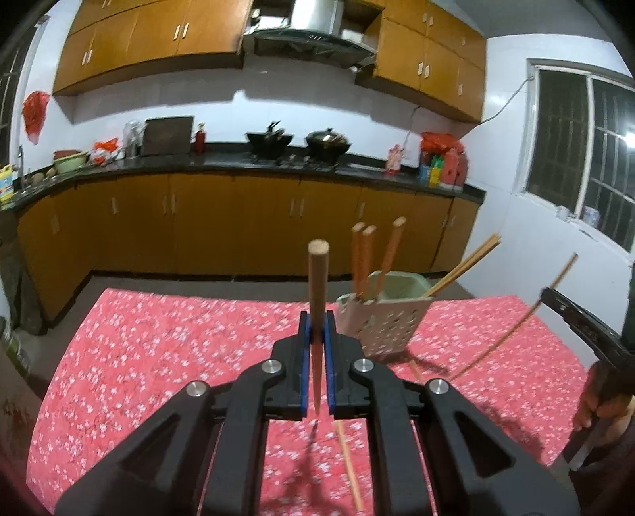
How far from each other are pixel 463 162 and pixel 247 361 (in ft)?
7.216

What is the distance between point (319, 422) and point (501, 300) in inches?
27.42

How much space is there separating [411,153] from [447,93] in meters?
0.687

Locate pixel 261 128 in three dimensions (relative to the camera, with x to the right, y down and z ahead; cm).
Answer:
(-41.3, -97.7, 160.7)

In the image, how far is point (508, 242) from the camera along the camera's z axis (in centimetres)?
145.2

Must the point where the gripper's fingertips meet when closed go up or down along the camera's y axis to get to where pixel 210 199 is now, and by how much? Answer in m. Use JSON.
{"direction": "up", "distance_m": 0.368}

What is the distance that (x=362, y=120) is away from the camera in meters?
1.735

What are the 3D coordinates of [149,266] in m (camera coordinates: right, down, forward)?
(-1.100, 0.046, 1.329)

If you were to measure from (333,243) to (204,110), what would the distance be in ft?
4.528

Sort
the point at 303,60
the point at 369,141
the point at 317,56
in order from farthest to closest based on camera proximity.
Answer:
1. the point at 369,141
2. the point at 303,60
3. the point at 317,56

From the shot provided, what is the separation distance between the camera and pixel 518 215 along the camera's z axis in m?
1.353

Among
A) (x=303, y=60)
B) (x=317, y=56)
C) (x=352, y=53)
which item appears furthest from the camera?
(x=303, y=60)

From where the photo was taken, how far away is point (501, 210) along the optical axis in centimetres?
151.0

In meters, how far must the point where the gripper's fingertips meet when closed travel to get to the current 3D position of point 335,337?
0.032

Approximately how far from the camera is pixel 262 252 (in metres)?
1.487

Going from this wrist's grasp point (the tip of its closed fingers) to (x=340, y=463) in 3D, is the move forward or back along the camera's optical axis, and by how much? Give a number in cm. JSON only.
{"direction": "forward", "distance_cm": 8.3}

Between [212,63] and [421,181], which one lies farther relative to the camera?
[421,181]

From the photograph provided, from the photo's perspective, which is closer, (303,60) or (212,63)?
(212,63)

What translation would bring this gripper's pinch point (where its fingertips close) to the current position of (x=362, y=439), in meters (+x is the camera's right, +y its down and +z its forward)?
(0.060, 0.197, 0.117)

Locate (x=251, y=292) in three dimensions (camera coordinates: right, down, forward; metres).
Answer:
(-0.411, 0.208, 1.483)

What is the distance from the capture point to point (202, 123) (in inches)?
56.61

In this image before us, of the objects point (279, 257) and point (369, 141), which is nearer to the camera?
point (279, 257)

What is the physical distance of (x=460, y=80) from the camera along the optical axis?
4.373 feet

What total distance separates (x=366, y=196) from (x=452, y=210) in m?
0.782

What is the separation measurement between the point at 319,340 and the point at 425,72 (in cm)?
201.1

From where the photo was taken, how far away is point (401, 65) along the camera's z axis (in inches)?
48.80

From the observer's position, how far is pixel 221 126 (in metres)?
1.522
